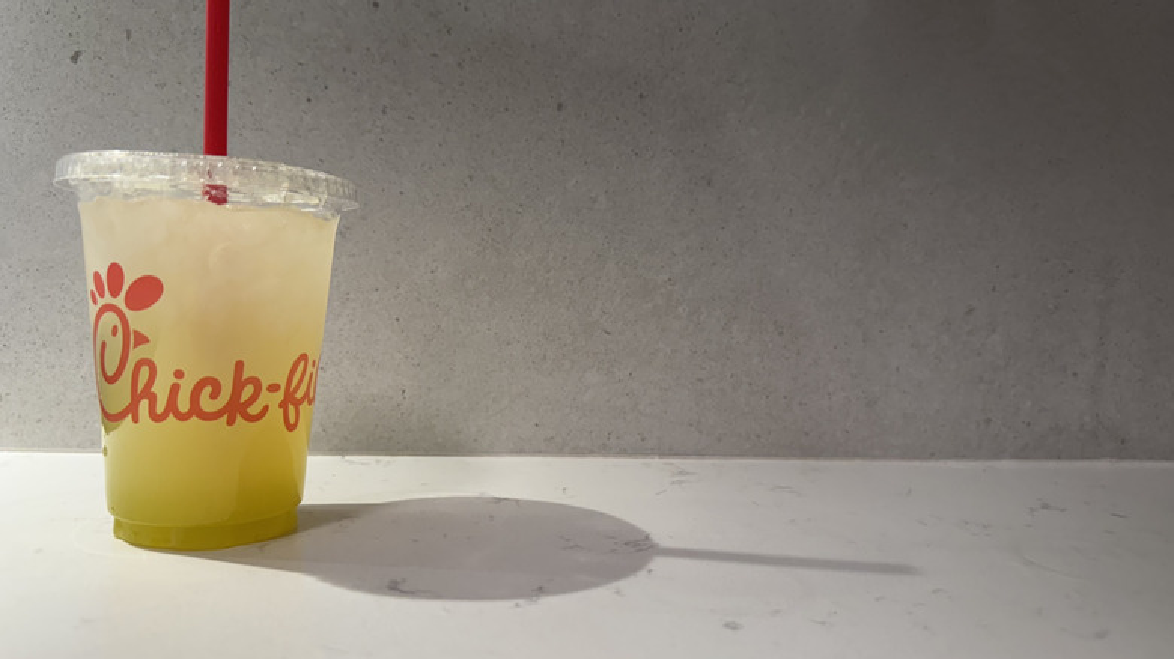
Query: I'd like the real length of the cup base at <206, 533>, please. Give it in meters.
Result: 0.062 m.
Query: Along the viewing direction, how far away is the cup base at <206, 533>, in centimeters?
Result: 40.2 cm.
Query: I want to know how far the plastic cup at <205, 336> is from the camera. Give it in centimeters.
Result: 38.9 cm.
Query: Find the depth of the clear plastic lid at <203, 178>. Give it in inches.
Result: 15.2 in.
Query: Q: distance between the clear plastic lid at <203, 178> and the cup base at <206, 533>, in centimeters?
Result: 12.0 cm.
